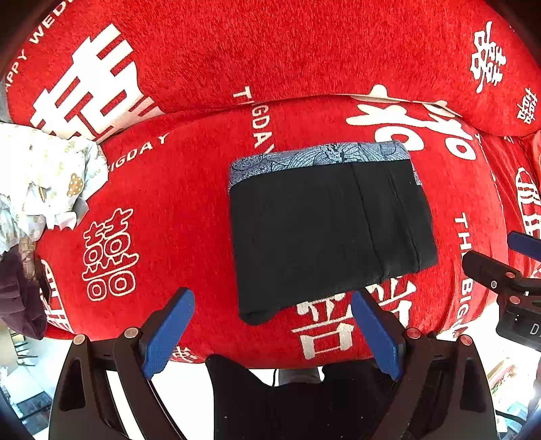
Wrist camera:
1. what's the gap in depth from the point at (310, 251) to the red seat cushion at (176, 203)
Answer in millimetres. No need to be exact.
99 mm
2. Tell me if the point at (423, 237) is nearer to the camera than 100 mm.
no
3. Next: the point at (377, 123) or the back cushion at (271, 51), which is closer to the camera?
the back cushion at (271, 51)
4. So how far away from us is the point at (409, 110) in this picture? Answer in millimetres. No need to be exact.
319 mm
